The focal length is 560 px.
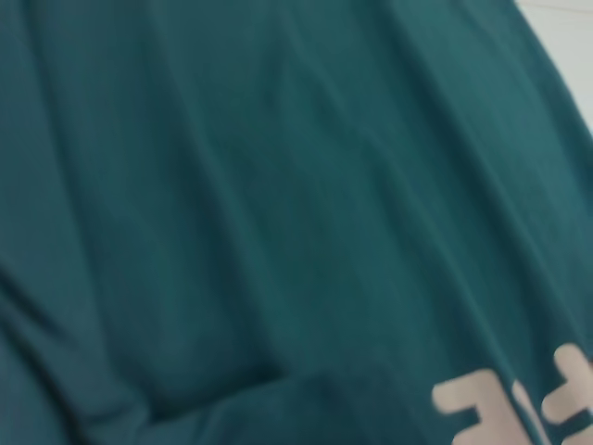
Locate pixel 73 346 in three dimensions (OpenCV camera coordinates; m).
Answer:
(-0.065, 0.036, 0.171)

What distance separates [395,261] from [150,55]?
0.494 ft

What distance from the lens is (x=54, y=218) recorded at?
0.630 ft

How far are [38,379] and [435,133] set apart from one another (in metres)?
0.25

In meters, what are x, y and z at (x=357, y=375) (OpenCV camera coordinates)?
(0.026, 0.059, 0.225)

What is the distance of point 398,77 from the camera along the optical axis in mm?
346

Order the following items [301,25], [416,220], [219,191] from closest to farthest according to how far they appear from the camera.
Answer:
1. [219,191]
2. [416,220]
3. [301,25]

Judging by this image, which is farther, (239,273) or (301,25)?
(301,25)

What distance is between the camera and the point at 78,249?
19.0 centimetres

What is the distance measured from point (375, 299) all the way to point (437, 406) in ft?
0.16

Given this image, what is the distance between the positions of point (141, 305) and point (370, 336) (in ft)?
0.32

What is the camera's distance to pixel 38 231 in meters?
0.19

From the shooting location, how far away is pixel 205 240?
0.740 feet

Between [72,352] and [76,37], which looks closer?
[72,352]

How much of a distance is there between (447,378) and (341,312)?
5.5cm

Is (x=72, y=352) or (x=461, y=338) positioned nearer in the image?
(x=72, y=352)

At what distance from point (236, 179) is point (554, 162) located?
234 mm

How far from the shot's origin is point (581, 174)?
38.0 cm

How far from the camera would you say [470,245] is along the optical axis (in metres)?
0.29

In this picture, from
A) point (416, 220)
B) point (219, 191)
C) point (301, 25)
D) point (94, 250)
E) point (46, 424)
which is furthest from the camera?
point (301, 25)

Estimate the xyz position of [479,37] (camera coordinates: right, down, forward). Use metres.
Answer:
(0.138, -0.139, 0.418)

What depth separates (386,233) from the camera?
27.4cm

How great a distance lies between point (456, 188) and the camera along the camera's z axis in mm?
312
